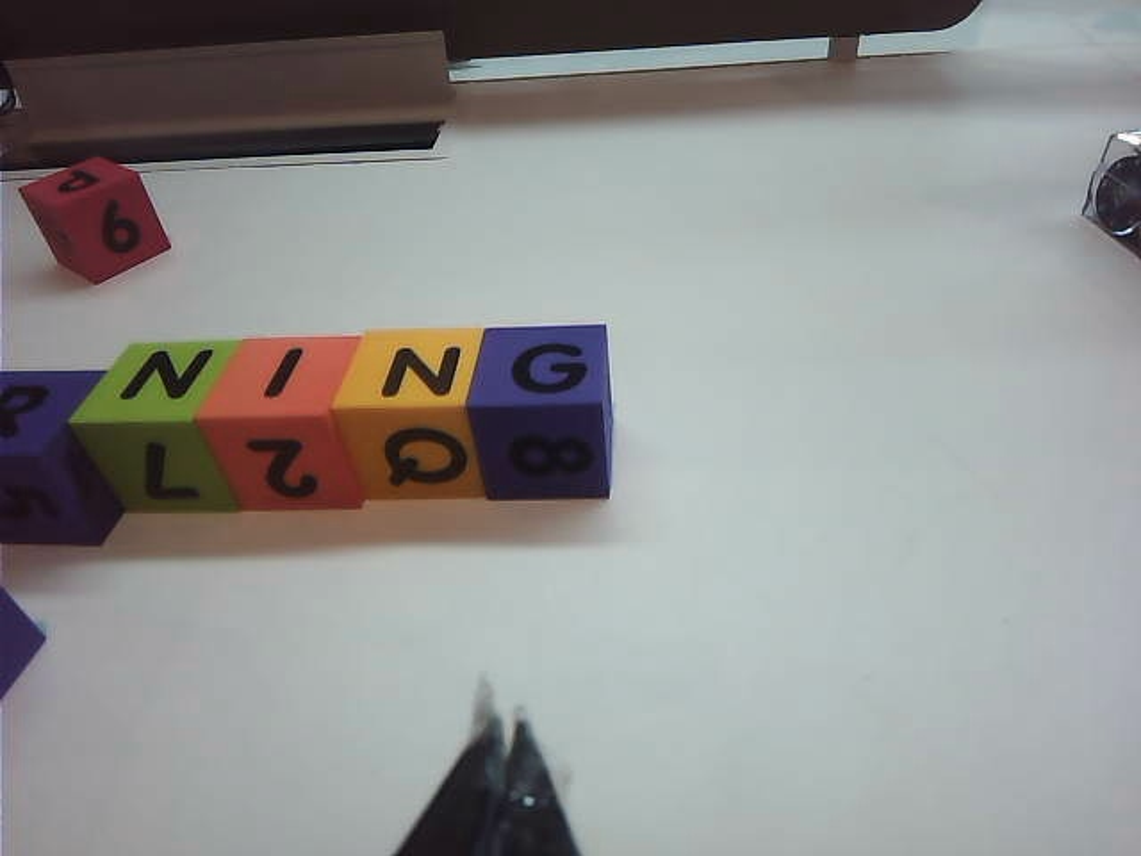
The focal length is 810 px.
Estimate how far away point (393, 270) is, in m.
0.494
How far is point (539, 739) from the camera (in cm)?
26.1
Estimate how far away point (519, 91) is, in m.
0.705
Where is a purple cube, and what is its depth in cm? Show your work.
Location: (57, 500)
Opposite edges: (61, 371), (61, 543)
Span in the image = 543 - 371 = 172 px
Real span ≈ 7.1 cm
Depth = focal length × real span / span in the image = 810 × 7.1 / 172 = 33.4 cm
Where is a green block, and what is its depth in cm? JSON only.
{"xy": [136, 428], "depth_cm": 31.6}
